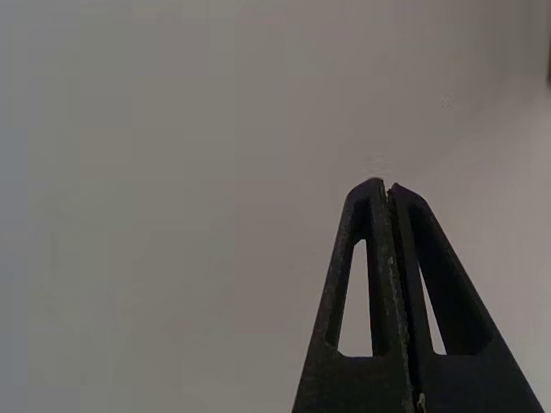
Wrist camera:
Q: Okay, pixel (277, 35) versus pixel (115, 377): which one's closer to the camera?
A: pixel (277, 35)
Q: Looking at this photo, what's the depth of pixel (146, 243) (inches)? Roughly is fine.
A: 11 inches
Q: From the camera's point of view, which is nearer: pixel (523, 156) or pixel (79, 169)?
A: pixel (79, 169)
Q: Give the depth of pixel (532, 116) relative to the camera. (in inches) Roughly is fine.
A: 11 inches
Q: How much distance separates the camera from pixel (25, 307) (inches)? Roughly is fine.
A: 11 inches
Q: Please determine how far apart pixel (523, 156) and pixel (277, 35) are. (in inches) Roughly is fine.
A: 6 inches
